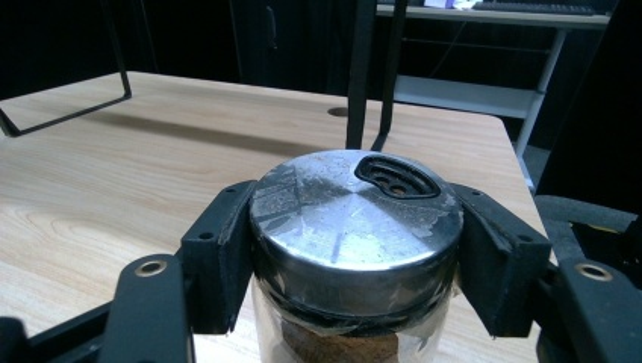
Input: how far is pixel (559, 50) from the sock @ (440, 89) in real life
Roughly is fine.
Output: I can't spot any sock.
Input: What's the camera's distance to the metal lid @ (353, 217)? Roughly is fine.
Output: Approximately 8 centimetres.
